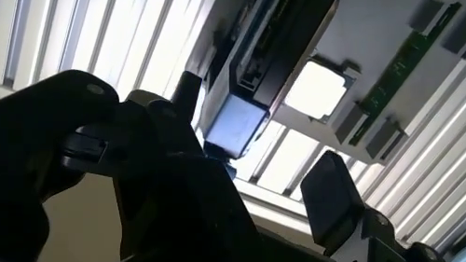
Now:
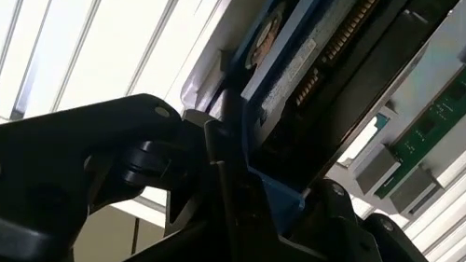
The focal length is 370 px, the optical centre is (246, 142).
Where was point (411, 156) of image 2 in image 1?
[376, 108]
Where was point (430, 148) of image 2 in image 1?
[388, 100]
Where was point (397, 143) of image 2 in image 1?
[365, 99]
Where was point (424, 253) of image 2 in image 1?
[406, 196]
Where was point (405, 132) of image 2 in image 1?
[372, 90]
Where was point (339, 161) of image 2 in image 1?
[316, 117]
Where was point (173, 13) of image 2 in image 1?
[172, 10]
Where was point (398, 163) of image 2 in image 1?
[366, 115]
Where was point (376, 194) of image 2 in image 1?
[350, 143]
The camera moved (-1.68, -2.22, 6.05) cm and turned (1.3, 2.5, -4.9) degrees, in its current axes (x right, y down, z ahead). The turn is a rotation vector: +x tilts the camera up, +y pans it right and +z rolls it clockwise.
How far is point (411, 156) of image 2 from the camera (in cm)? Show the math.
Match in image 1: (376, 108)
Lens distortion: small
Without the rotation = (376, 108) rotated by (-1.3, -2.5, 4.9) degrees = (360, 127)
Parallax in x = 360 - 411 = -51 px
Pixels from centre = 360 - 246 = 114 px
Depth = (focal length · move right - pixels from centre · move ahead) / parallax = (370 · (-1.68) - 114 · 6.05) / (-51) = (-621.6 - 689.7) / (-51) = -1311.3 / (-51) = 25.7 cm
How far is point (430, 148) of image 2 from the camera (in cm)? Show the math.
Match in image 1: (388, 100)
Lens distortion: small
Without the rotation = (388, 100) rotated by (-1.3, -2.5, 4.9) degrees = (372, 120)
Parallax in x = 372 - 430 = -58 px
Pixels from centre = 372 - 246 = 126 px
Depth = (focal length · move right - pixels from centre · move ahead) / parallax = (370 · (-1.68) - 126 · 6.05) / (-58) = (-621.6 - 762.3) / (-58) = -1383.9 / (-58) = 23.9 cm
